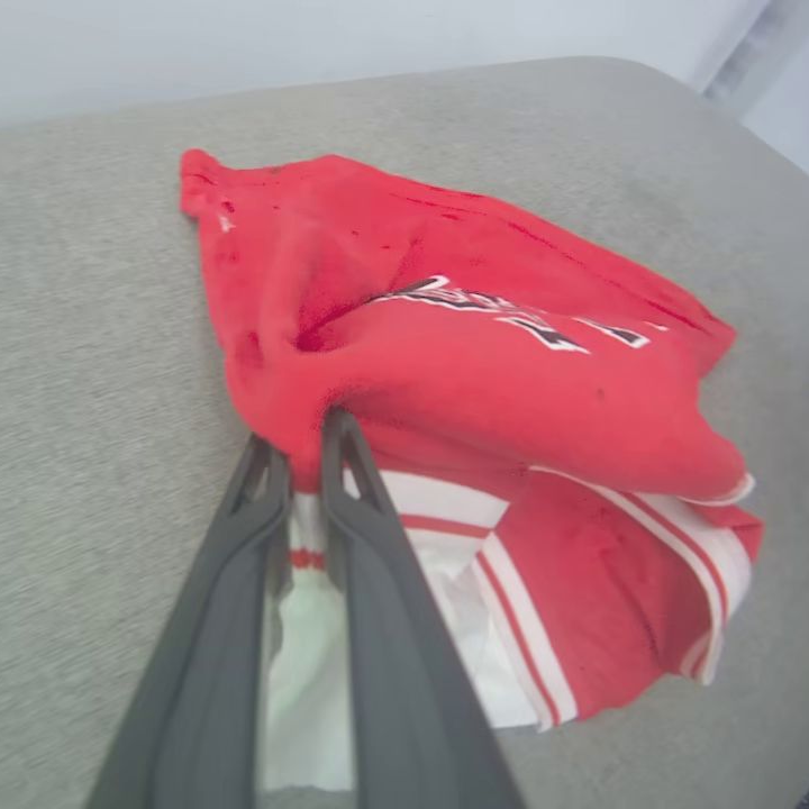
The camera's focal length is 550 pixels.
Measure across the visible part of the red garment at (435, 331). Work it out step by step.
Actual size ≈ 30.0 cm
Edge pixels: (267, 168), (728, 614)
Size in pixels = √((728 - 267)² + (614 - 168)²) = 641 px
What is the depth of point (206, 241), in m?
0.27
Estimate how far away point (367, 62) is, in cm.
60.8
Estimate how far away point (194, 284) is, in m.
0.27
